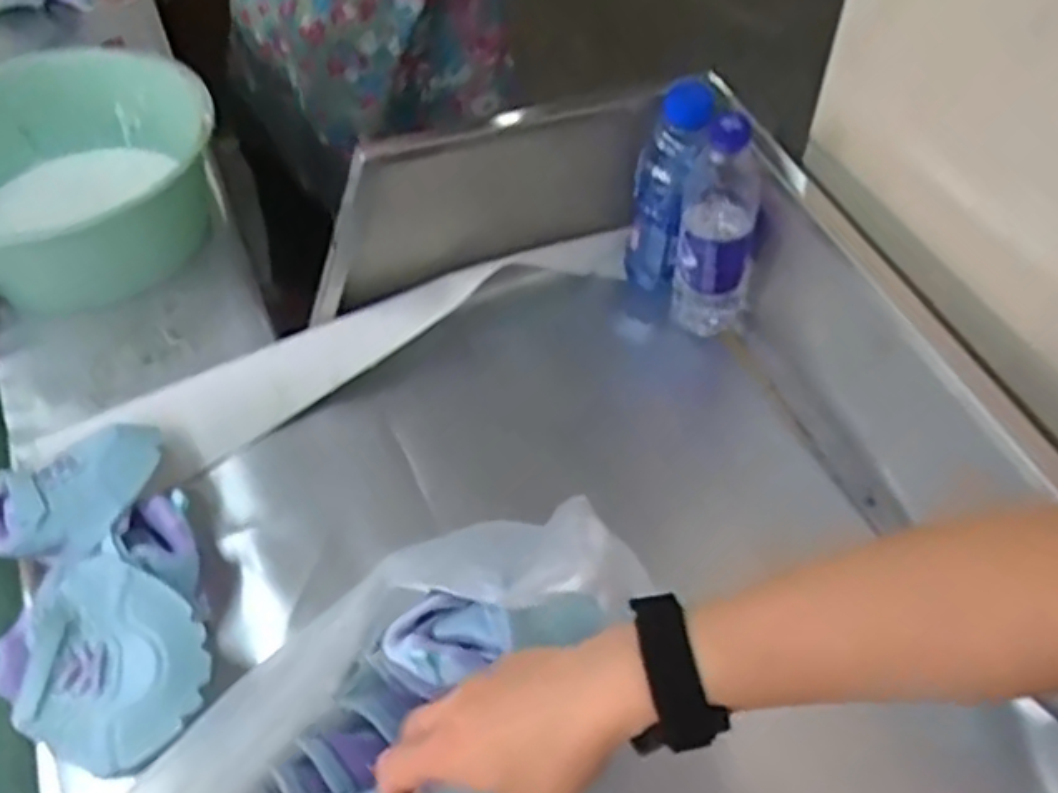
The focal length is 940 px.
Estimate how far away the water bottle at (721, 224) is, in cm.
82.1
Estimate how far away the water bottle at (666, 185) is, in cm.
85.1
